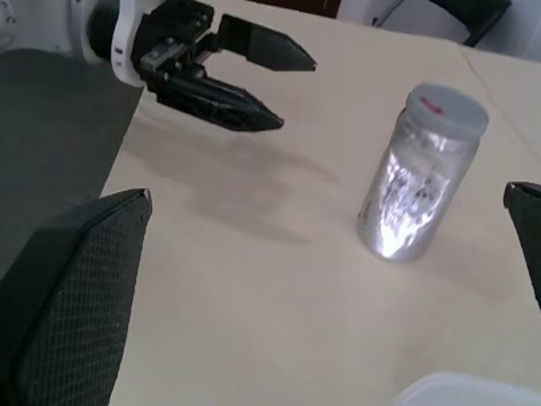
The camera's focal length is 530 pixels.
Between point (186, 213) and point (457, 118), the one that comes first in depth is point (457, 118).
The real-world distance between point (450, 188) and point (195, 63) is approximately 0.18 metres.
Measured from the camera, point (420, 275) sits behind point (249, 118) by 0.06 metres.
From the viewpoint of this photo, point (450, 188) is 0.32 metres away.
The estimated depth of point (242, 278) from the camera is 0.32 metres.
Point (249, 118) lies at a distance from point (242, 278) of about 0.10 metres.
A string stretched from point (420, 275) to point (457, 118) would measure 0.12 metres.
